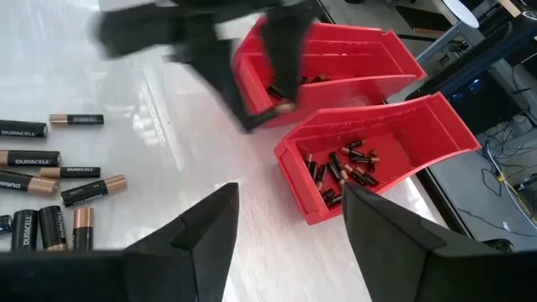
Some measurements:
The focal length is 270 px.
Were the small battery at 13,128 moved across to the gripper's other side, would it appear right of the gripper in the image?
Yes.
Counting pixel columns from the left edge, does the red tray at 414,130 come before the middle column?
No.
